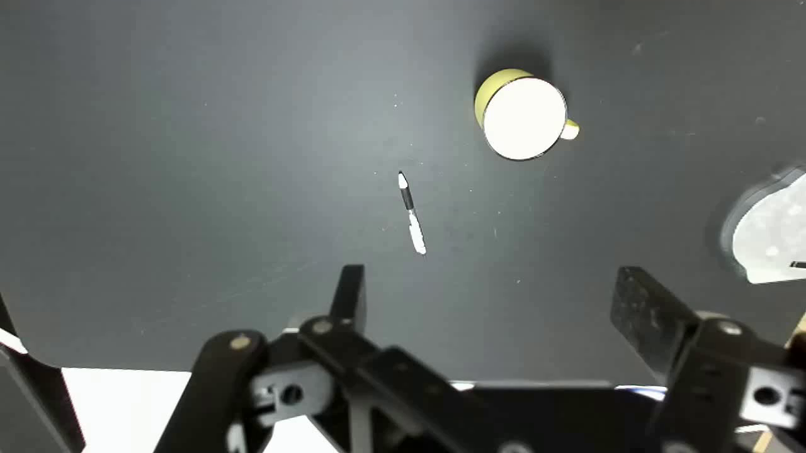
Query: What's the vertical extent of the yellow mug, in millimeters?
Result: 86
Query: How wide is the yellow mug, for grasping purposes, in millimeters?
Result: 93
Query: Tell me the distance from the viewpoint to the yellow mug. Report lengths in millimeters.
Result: 517
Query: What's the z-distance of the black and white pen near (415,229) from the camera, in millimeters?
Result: 678
